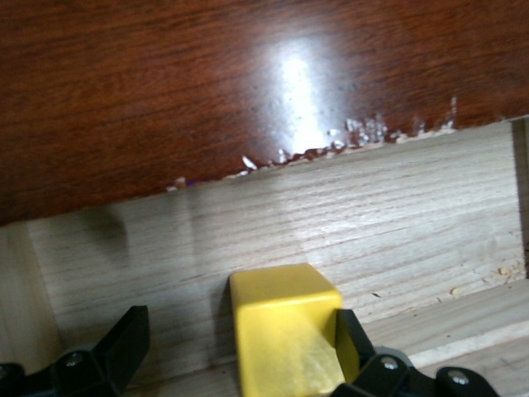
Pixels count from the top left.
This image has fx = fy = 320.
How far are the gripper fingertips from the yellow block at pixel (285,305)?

About 36mm.

